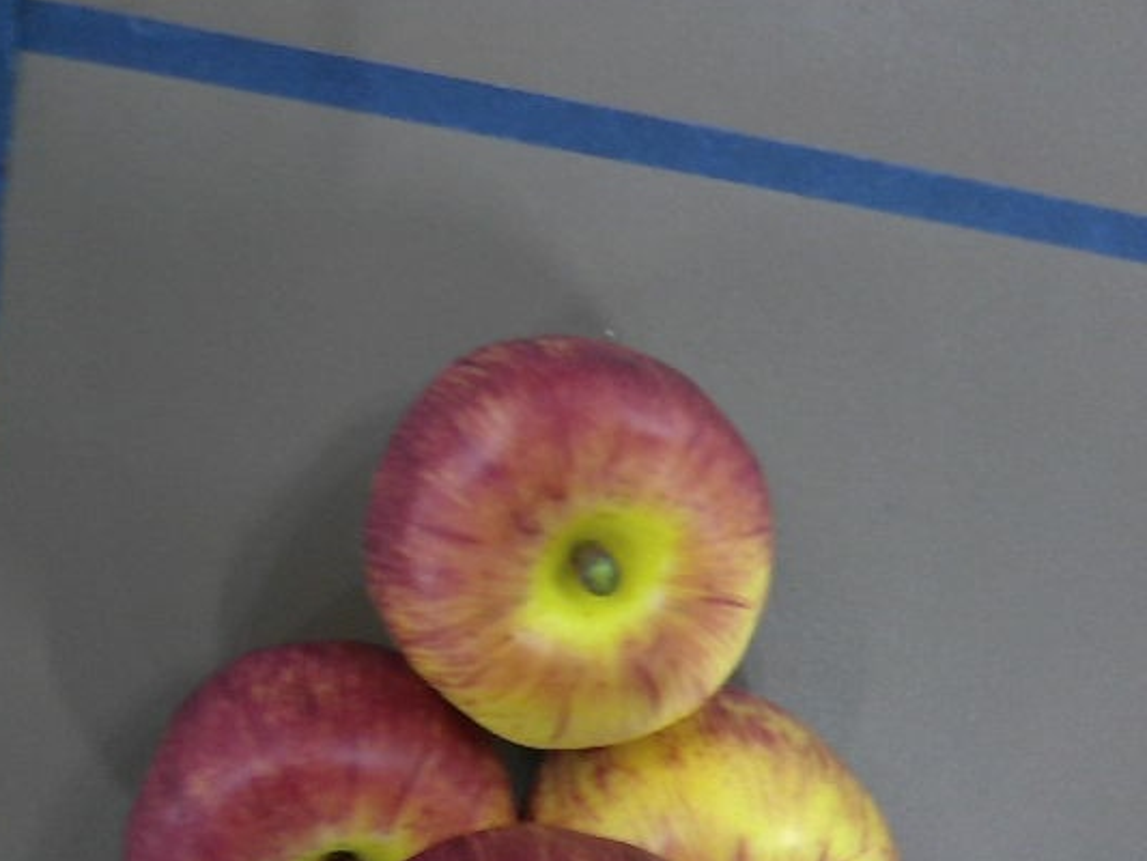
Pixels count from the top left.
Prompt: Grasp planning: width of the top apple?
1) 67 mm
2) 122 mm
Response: 1) 67 mm

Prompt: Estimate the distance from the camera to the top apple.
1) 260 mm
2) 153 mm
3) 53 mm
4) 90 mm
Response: 2) 153 mm

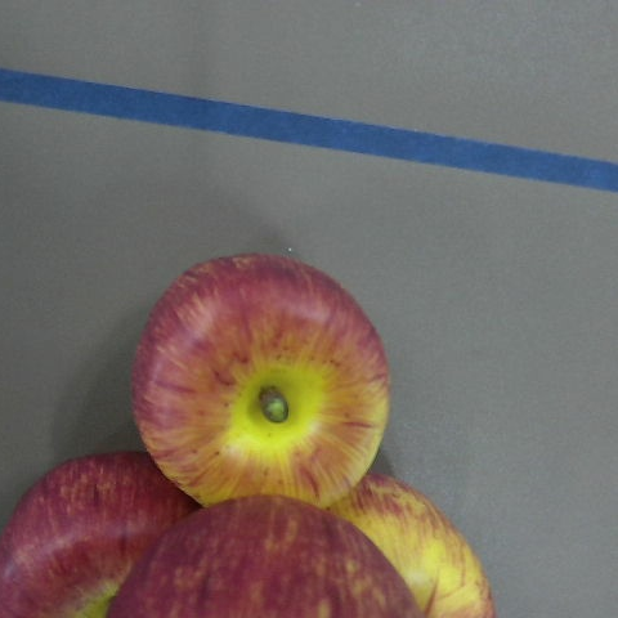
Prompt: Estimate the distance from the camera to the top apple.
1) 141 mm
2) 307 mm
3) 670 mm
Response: 1) 141 mm

